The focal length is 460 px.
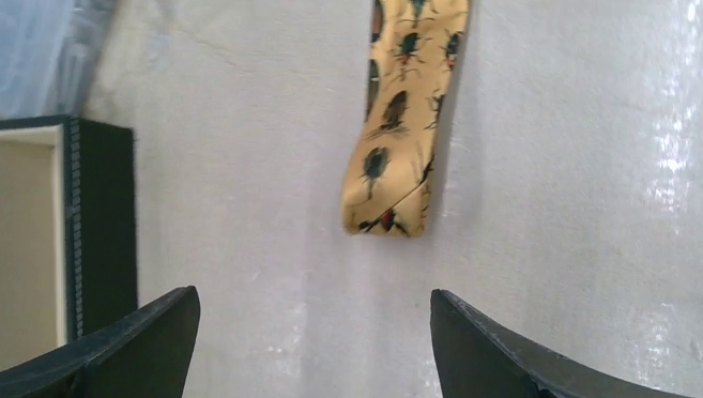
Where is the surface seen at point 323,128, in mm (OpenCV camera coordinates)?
(-15, -37, 247)

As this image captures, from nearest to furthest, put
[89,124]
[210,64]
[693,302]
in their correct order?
[693,302] < [89,124] < [210,64]

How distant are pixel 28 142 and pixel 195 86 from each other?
111mm

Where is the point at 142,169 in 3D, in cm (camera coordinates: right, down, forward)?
(-12.7, -1.8, 27.7)

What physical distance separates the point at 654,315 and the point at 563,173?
0.241 feet

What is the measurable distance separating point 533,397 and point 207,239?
0.735ft

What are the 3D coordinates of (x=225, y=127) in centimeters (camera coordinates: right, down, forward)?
(-7.2, -4.0, 26.3)

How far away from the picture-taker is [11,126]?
0.24 m

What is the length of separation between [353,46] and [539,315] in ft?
0.53

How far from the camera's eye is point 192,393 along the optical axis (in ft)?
0.87

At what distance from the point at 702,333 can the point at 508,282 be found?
8.1cm

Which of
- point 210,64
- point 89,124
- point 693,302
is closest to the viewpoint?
point 693,302

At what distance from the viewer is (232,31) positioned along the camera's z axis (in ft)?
0.86

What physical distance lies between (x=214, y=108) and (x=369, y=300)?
0.14m

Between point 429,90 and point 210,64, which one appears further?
point 210,64

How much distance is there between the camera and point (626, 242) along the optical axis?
0.21 meters

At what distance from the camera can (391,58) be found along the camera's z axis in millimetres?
222

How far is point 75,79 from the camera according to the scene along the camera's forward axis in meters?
0.28

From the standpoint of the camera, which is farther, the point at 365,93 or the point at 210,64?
the point at 210,64

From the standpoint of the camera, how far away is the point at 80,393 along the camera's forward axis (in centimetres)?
7.6

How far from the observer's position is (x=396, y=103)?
21.3 cm

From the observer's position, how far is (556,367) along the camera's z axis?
85 mm

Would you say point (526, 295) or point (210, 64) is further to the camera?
point (210, 64)
